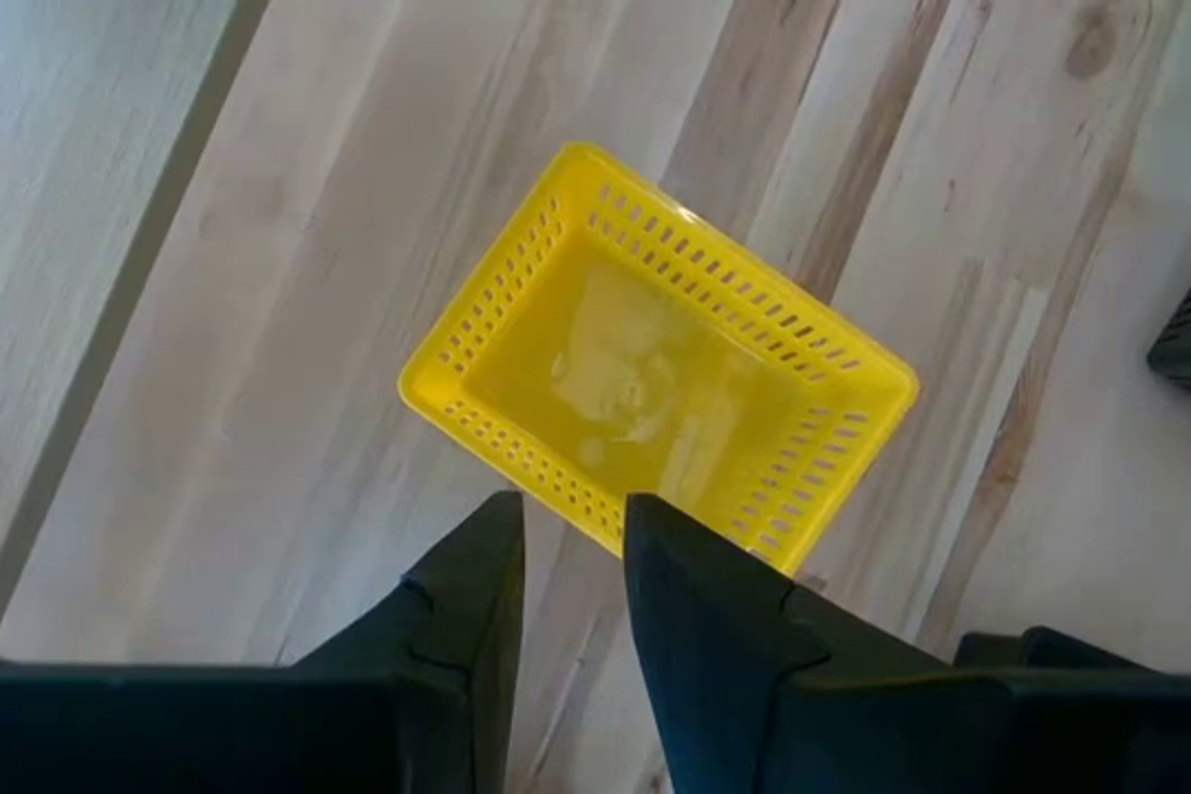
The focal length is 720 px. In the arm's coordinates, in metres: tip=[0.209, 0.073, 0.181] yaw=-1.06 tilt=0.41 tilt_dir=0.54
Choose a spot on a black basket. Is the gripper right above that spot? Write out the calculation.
Black basket: at (1185, 356)
Where the gripper would land: (554, 477)
Offset right in the image ≈ 0.253 m
Offset up in the image ≈ 0.046 m
Image right, in the arm's axes = (cos(yaw), sin(yaw)) = (cos(-1.06), sin(-1.06)) = (0.489, -0.872)
Image up, in the arm's axes = (-sin(yaw), cos(yaw)) = (0.872, 0.489)
Move = offset right × image right + offset up × image up = 0.253 × (0.489, -0.872) + 0.046 × (0.872, 0.489) = (0.164, -0.198) m
Target = tip + move = (0.209, 0.073) + (0.164, -0.198) = (0.373, -0.125) m
Distance to move = √(0.164² + (-0.198)²) = 0.257 m
Lined up (within 0.02 m)? 0.257 ≥ 0.02, so no
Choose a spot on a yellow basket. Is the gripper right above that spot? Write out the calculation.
Yellow basket: at (631, 365)
Where the gripper would land: (554, 477)
Offset right in the image ≈ 0.034 m
Offset up in the image ≈ 0.047 m
Image right, in the arm's axes = (cos(yaw), sin(yaw)) = (cos(-1.06), sin(-1.06)) = (0.489, -0.872)
Image up, in the arm's axes = (-sin(yaw), cos(yaw)) = (0.872, 0.489)
Move = offset right × image right + offset up × image up = 0.034 × (0.489, -0.872) + 0.047 × (0.872, 0.489) = (0.058, -0.007) m
Target = tip + move = (0.209, 0.073) + (0.058, -0.007) = (0.267, 0.066) m
Distance to move = √(0.058² + (-0.007)²) = 0.058 m
Lined up (within 0.02 m)? 0.058 ≥ 0.02, so no
